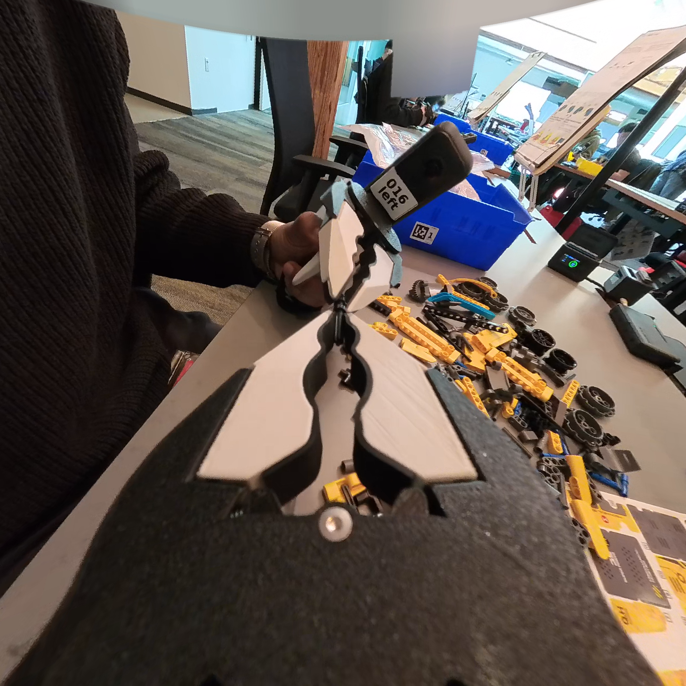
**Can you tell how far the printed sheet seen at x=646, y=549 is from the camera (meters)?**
I'd estimate 0.222 m.

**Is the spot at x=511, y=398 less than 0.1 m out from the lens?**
nope

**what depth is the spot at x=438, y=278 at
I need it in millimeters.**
Somewhere near 436 mm.

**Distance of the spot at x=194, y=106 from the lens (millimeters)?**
3339 mm.

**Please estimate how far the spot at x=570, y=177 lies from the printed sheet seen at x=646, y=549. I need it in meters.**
Around 4.800 m.

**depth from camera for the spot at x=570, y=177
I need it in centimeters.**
Close to 358.5 cm.

